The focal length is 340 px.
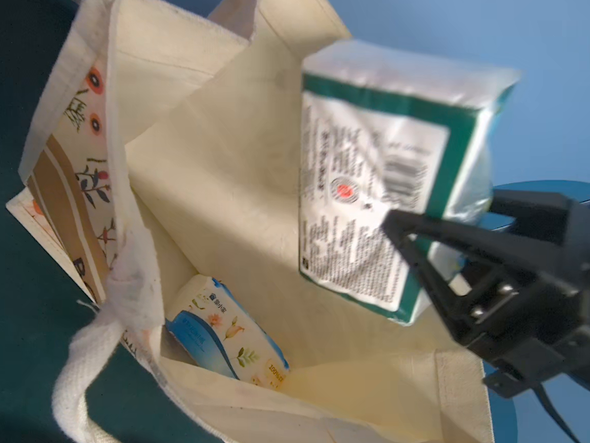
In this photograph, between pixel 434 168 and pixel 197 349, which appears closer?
pixel 434 168

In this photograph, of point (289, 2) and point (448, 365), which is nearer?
point (289, 2)

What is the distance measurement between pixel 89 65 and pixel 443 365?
278 millimetres

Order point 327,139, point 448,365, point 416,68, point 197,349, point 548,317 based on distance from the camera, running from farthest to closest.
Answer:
1. point 197,349
2. point 448,365
3. point 327,139
4. point 416,68
5. point 548,317

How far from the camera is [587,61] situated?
46.4cm

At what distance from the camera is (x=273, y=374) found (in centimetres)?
32.7

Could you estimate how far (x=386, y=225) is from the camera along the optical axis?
0.194 m

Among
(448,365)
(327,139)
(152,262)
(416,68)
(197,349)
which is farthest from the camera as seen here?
(197,349)

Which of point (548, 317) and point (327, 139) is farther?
point (327, 139)

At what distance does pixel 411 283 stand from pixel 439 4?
339mm

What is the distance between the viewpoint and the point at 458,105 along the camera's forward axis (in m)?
0.158

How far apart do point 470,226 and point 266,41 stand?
0.503 feet

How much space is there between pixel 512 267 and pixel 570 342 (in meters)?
0.033

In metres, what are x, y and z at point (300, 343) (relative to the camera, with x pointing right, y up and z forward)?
(0.004, -0.119, 0.346)

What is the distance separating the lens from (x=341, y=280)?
0.233 meters

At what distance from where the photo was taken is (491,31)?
0.438m

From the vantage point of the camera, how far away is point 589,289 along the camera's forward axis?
6.06 inches

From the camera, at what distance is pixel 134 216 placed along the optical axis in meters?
0.126

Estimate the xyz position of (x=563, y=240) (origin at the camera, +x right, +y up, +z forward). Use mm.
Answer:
(124, -9, 173)

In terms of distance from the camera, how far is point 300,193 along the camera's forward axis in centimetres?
22.4

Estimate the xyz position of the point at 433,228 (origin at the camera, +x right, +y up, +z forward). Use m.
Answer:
(0.068, -0.005, 0.180)

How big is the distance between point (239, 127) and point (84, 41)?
129 mm

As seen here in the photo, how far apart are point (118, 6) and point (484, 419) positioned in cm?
28.8
